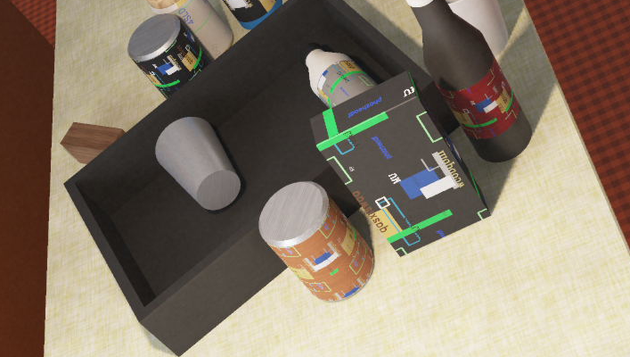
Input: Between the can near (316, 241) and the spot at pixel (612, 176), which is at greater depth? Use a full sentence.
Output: Given the can near (316, 241) and the spot at pixel (612, 176), the farther one from the lens is the spot at pixel (612, 176).
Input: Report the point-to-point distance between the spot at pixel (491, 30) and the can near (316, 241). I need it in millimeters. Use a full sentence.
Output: Measured in 3D, the distance from the spot at pixel (491, 30) to the can near (316, 241) is 314 millimetres.
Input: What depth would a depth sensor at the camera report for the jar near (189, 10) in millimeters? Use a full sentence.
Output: The jar near (189, 10) sits 1366 millimetres from the camera.
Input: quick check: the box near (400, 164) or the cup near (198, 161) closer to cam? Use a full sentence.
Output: Between the box near (400, 164) and the cup near (198, 161), the one that comes first in depth is the box.
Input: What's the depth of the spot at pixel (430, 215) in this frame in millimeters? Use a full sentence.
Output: In camera coordinates, the spot at pixel (430, 215) has a depth of 1075 millimetres.
